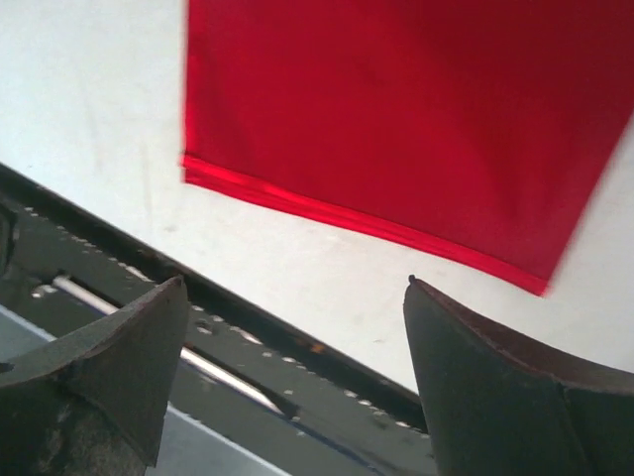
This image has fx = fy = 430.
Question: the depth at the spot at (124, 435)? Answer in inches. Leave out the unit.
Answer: 3.6

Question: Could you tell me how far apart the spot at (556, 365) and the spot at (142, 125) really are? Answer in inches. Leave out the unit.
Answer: 10.6

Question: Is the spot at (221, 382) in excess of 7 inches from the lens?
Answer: Yes.

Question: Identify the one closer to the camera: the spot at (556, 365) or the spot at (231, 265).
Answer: spot at (556, 365)

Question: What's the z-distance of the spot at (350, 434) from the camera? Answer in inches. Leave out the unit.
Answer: 13.7

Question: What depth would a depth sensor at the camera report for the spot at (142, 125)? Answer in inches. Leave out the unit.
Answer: 10.8

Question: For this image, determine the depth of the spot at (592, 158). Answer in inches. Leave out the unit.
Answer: 8.8

